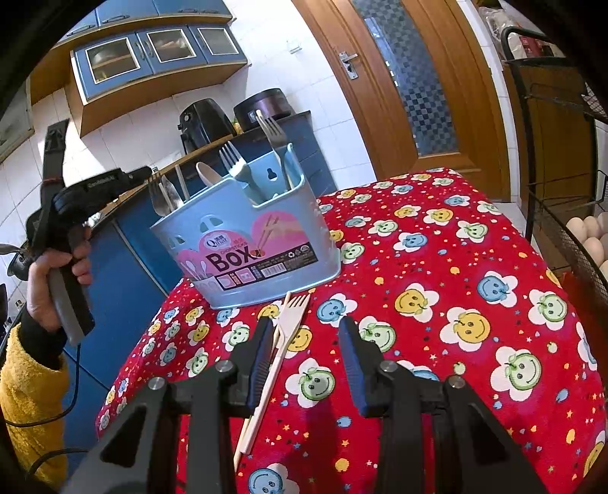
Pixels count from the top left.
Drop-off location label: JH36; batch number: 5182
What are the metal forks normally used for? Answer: They are used for picking up and eating food.
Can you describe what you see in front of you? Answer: A kitchen table with a red smiley-flower cloth holds a light blue caddy of cutlery and a pale fork, while a person in a yellow sleeve holds a black gripper device on the left.
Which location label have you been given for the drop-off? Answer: JH36
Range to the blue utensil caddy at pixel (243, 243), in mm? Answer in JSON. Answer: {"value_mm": 226}
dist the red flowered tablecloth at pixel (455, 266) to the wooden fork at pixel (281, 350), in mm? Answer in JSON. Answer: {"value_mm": 177}
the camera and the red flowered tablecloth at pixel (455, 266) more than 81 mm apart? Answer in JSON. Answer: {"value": true}
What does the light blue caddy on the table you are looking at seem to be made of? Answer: Plastic
